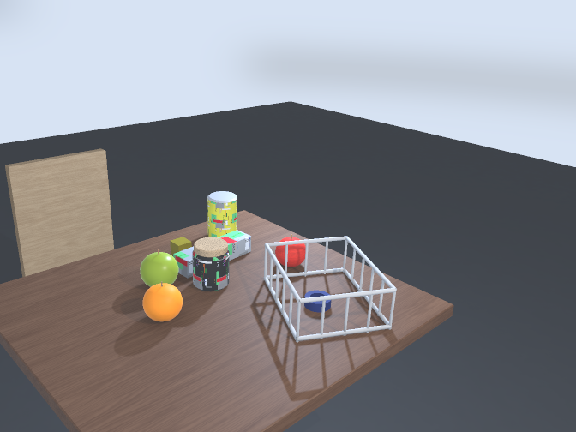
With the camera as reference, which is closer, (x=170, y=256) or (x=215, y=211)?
(x=170, y=256)

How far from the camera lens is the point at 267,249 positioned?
1.145m

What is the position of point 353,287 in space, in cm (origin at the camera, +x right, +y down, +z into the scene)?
(14.1, 15.4, 118.9)

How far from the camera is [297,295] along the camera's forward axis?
0.976m

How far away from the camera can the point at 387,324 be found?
1.049 metres

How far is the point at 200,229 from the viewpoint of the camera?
1437 mm

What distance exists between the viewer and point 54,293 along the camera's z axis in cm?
111.1

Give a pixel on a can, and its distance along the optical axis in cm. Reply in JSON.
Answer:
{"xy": [222, 213], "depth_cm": 134.0}

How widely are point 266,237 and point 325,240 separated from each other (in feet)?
0.800

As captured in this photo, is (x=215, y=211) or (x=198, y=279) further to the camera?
(x=215, y=211)

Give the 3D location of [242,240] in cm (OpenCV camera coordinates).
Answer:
(-10.8, 5.8, 129.1)

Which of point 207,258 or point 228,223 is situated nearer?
point 207,258

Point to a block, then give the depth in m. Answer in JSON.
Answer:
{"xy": [179, 244], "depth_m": 1.264}

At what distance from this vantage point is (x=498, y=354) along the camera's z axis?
234.6 centimetres

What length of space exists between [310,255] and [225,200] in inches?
9.62

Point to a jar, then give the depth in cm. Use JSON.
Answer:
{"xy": [211, 264], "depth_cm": 111.5}

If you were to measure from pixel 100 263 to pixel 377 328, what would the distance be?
63.3 cm

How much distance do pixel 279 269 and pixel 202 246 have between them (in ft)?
0.574

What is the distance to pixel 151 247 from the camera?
4.351 feet

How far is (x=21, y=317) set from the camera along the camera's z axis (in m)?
1.027
